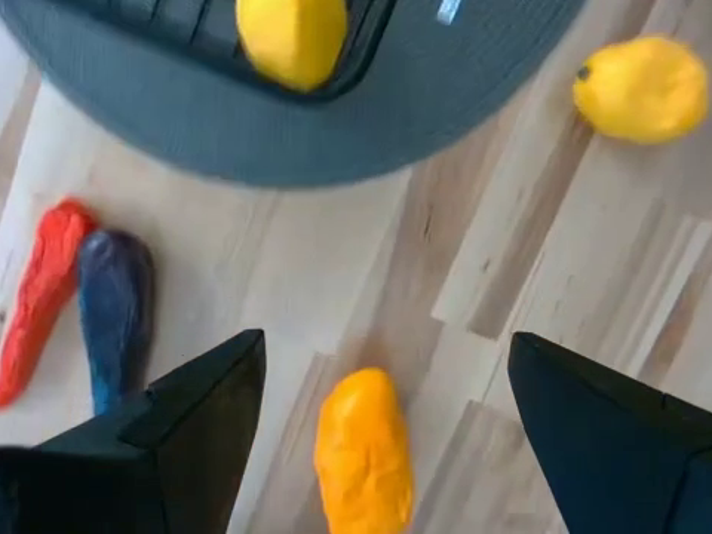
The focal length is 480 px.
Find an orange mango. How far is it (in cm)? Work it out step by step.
Location: (365, 444)
Edge pixels: (313, 450), (407, 450)
Apparent size = 407 - 313 = 94 px
Actual size ~ 5.2 cm
Depth = focal length * actual size / apparent size = 480 * 5.2 / 94 = 26.6 cm
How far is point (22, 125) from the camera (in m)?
0.284
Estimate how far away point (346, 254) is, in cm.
28.7
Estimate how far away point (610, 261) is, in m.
0.282
